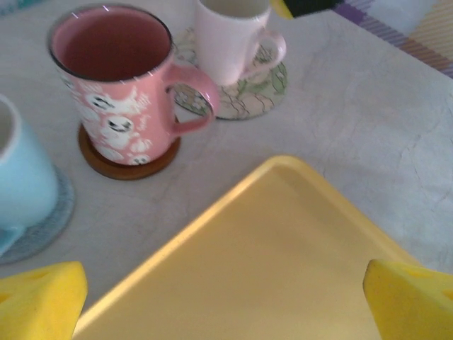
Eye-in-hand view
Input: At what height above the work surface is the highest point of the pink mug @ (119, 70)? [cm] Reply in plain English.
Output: It reaches 12.6 cm.
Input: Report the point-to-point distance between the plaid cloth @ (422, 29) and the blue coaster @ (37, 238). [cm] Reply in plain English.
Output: approx 65.3 cm
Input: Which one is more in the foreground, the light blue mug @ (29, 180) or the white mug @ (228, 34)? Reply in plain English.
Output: The light blue mug is closer.
